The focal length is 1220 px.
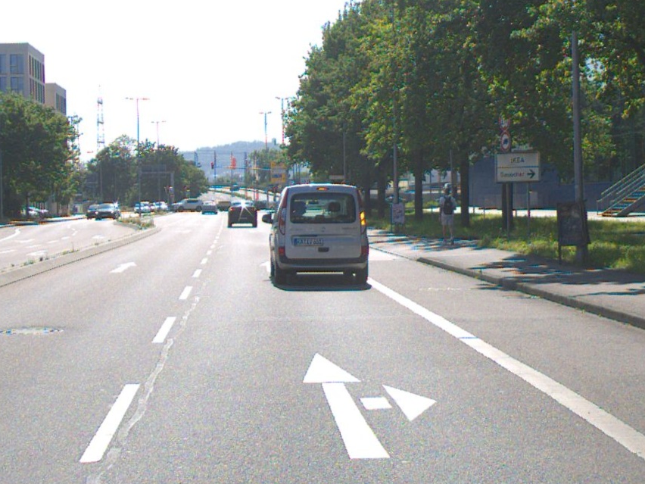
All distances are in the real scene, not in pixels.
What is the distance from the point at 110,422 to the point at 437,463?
98.1 inches

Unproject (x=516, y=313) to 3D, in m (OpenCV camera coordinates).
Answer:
(2.54, 0.90, 15.94)

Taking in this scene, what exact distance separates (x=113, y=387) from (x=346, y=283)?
1280cm

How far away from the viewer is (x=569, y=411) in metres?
8.66

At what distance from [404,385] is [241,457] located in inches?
111

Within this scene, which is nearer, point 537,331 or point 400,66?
point 537,331

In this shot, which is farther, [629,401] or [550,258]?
[550,258]

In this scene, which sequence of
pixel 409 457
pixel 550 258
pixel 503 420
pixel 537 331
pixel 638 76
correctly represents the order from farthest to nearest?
pixel 638 76 → pixel 550 258 → pixel 537 331 → pixel 503 420 → pixel 409 457

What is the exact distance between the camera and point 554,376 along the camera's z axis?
1030 cm

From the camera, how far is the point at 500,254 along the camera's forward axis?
3000cm

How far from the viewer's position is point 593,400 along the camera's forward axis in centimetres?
909

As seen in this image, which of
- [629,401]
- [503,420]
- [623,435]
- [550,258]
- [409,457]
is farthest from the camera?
[550,258]

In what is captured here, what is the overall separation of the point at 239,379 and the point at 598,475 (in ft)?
14.7

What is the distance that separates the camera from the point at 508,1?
29.3 m

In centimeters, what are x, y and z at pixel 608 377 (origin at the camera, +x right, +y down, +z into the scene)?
(240, 108, 1021)

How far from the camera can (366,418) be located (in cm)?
854

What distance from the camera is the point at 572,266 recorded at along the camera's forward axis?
24.3 meters

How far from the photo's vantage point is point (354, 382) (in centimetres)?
1007

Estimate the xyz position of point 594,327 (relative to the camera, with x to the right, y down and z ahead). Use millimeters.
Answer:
(3166, 949, 14175)

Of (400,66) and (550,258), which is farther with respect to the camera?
(400,66)

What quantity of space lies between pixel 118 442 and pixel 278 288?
43.8ft

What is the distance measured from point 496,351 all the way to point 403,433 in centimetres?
415

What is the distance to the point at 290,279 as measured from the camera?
24.2 m
